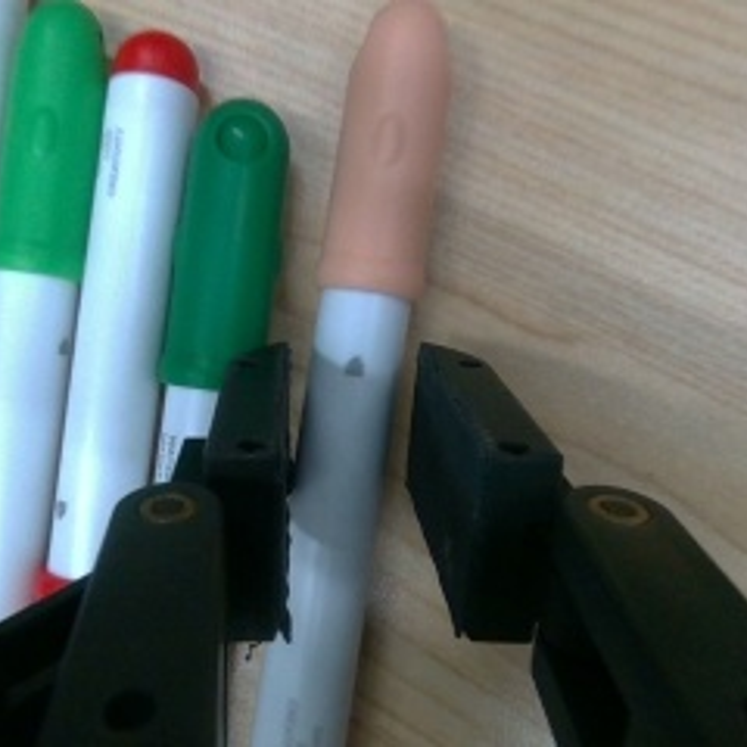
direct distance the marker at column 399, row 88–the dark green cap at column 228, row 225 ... 3 centimeters.
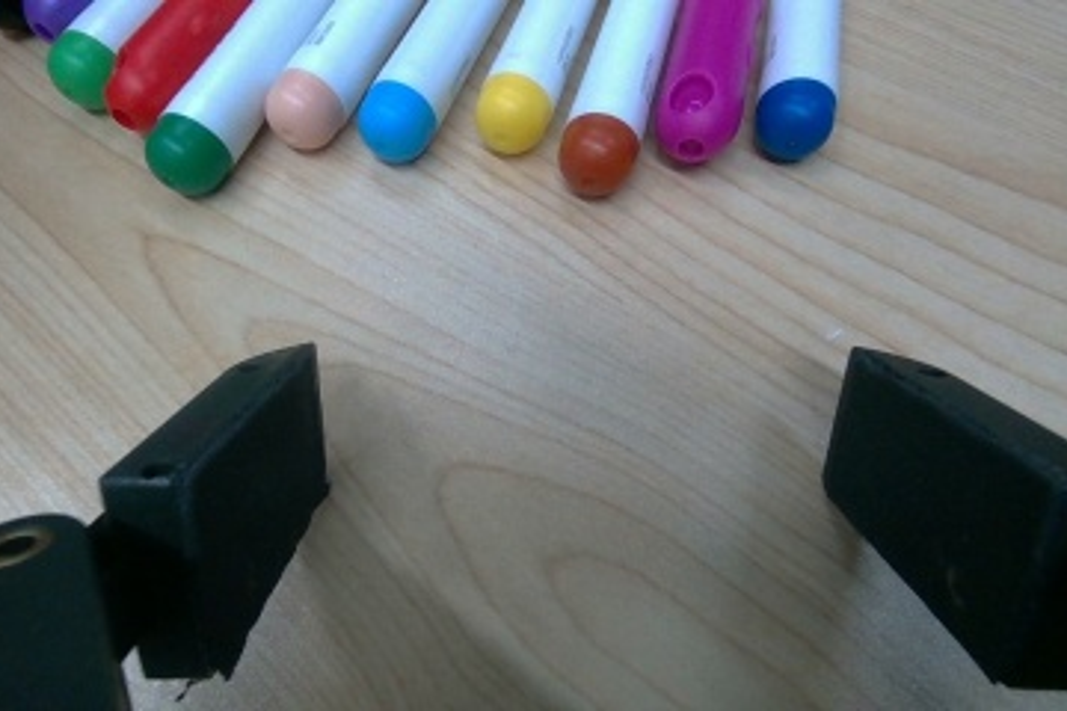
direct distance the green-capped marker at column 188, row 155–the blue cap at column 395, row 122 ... 4 centimeters.
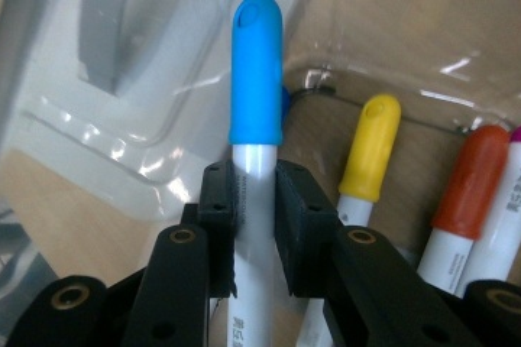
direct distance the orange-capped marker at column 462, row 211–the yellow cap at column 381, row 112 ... 5 centimeters.
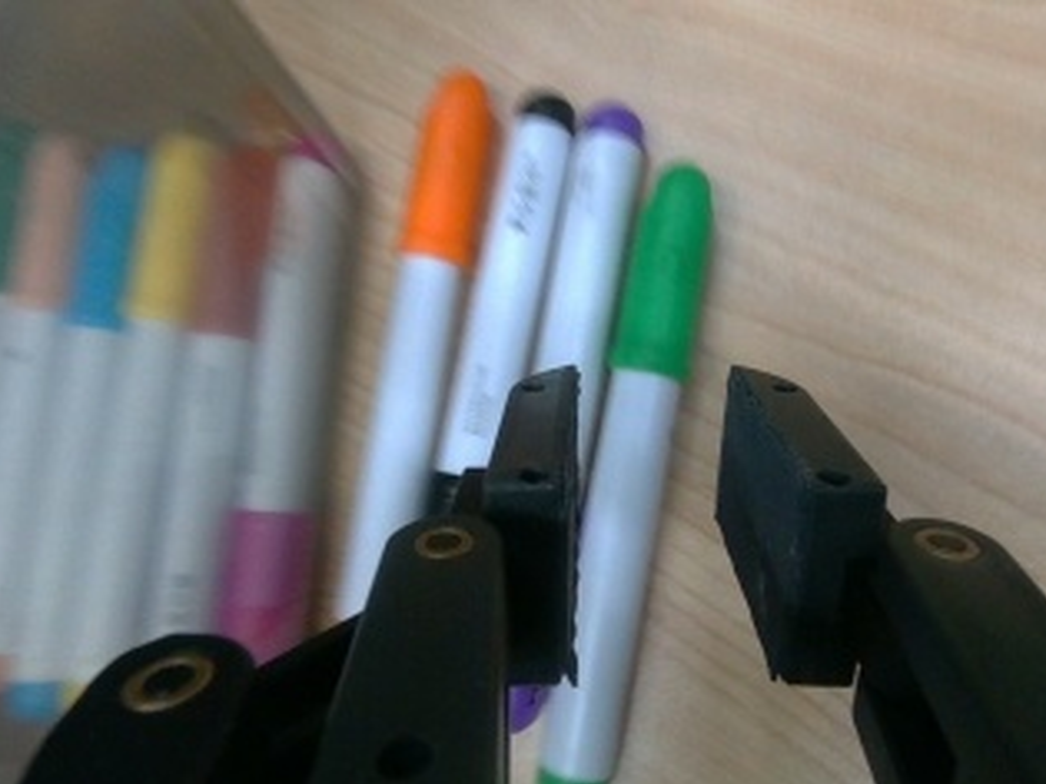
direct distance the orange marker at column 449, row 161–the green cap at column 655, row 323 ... 6 centimeters.
